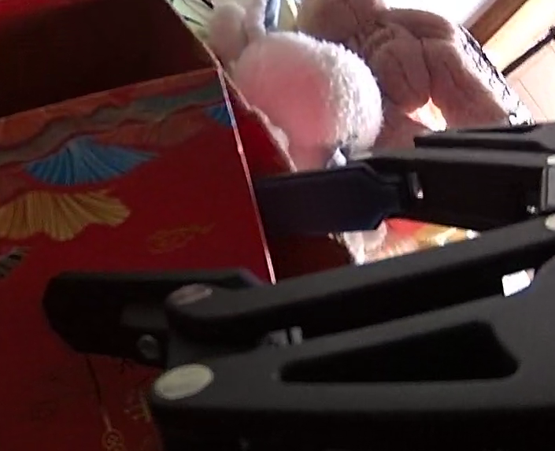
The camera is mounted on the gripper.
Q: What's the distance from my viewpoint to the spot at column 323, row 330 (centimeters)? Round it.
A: It's 8 centimeters away.
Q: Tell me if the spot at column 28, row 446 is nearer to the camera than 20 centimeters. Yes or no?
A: Yes.
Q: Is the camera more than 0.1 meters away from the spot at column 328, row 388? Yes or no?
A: No.
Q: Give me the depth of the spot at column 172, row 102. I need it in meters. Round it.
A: Somewhere near 0.14 meters.
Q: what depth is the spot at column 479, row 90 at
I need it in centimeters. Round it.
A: Estimated at 33 centimeters.
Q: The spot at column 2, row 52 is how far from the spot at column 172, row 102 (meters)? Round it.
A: roughly 0.09 meters
